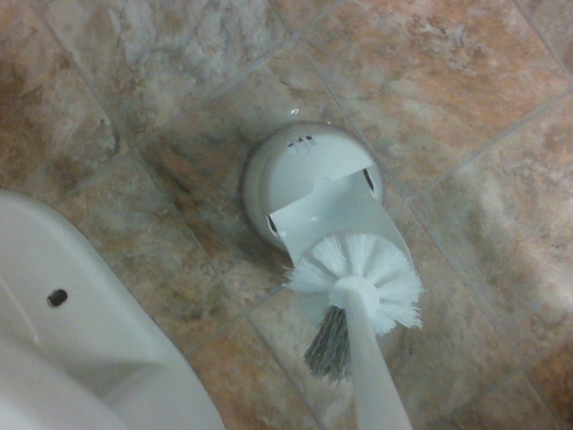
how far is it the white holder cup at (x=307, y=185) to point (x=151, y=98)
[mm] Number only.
250
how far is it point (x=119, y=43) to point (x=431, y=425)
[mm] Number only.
485
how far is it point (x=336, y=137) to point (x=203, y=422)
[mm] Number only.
315
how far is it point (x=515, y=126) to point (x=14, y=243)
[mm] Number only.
499
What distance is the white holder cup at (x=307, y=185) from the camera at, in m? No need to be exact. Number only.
0.52
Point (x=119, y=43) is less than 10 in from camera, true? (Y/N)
N
